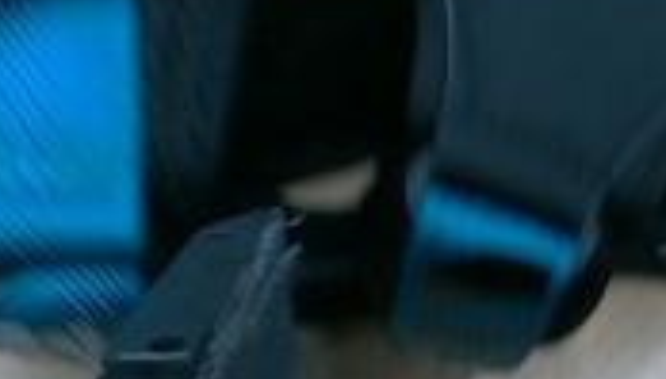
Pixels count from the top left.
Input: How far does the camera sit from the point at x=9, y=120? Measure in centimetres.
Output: 10.2 cm or so.
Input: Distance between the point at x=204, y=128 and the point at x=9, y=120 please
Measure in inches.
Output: approx 0.9 in
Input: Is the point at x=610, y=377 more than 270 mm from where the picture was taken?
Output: No.
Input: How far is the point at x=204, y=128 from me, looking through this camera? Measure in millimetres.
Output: Estimated at 100 mm.
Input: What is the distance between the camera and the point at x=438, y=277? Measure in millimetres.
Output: Approximately 92 mm.
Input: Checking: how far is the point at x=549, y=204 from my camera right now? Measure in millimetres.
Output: 86 mm, roughly.
